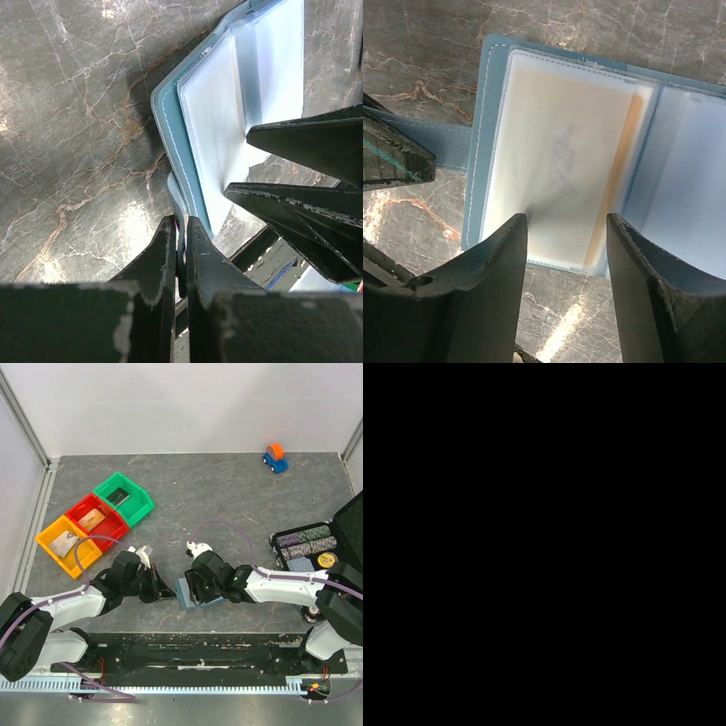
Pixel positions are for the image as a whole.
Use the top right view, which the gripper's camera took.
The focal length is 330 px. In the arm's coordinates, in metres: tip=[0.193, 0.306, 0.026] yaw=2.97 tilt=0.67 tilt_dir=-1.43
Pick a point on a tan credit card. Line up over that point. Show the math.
Tan credit card: at (568, 166)
Going straight down, the gripper lands at: (569, 216)
Error right in the image ~ 0.000 m
Error up in the image ~ 0.024 m
Image right, in the arm's axes = (cos(yaw), sin(yaw)) = (cos(2.97), sin(2.97)) = (-0.985, 0.171)
Image up, in the arm's axes = (-sin(yaw), cos(yaw)) = (-0.171, -0.985)
Move = error right * image right + error up * image up = 0.000 * (-0.985, 0.171) + 0.024 * (-0.171, -0.985) = (-0.004, -0.024) m
New position = tip + move = (0.193, 0.306) + (-0.004, -0.024) = (0.189, 0.282) m
Length of the move = sqrt((-0.004)**2 + (-0.024)**2) = 0.024 m
Lined up already (within 0.02 m)? 0.024 >= 0.02, so no
